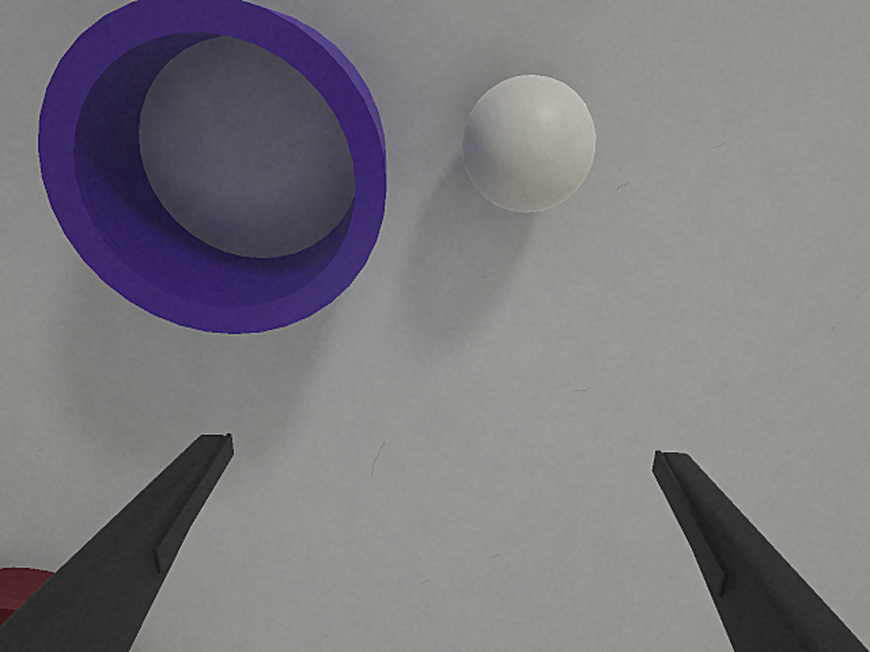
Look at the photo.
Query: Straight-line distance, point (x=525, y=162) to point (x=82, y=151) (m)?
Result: 0.125
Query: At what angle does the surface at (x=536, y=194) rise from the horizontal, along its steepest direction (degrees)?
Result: 36
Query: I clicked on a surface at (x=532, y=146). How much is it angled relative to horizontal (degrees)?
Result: 12
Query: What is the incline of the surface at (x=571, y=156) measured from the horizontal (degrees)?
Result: 26
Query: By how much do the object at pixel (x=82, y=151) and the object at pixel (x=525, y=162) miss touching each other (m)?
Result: 0.025
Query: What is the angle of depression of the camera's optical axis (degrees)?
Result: 65
